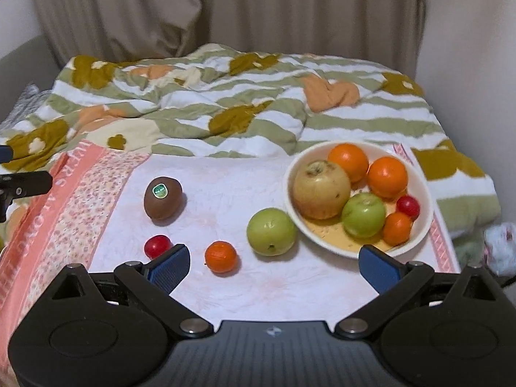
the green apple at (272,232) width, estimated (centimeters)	5
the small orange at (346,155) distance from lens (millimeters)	354
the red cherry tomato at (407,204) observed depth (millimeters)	317
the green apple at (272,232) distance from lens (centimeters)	28
